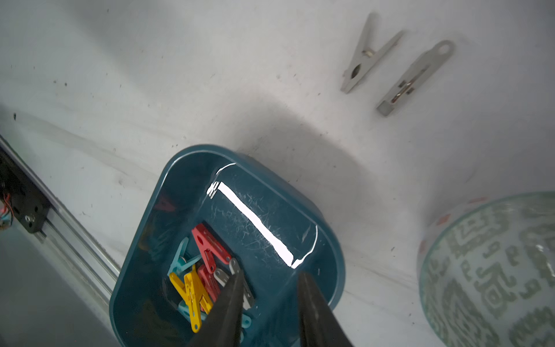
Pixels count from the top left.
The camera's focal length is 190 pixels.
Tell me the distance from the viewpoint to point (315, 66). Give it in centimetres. Approximately 18 cm.
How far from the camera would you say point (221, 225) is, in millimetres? Approximately 229 mm.
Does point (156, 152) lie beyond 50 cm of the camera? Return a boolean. False
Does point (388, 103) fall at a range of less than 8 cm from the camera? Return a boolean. False
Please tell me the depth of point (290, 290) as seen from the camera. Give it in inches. Approximately 9 in.
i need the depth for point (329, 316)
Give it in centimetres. Approximately 7 cm.
